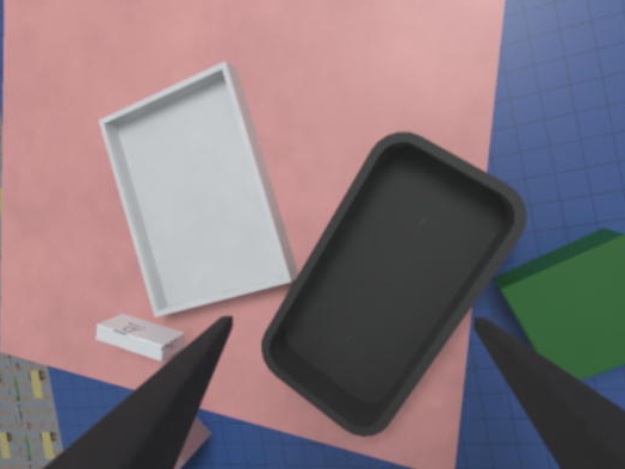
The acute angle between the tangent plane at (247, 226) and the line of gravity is 90°.
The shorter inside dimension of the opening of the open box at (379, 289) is 7.2 cm.
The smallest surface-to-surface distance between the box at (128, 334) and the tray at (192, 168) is 1.2 cm.
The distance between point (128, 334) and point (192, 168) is 11.7 cm.
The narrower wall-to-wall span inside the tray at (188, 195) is 9.6 cm.
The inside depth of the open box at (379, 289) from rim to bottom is 2.3 cm.
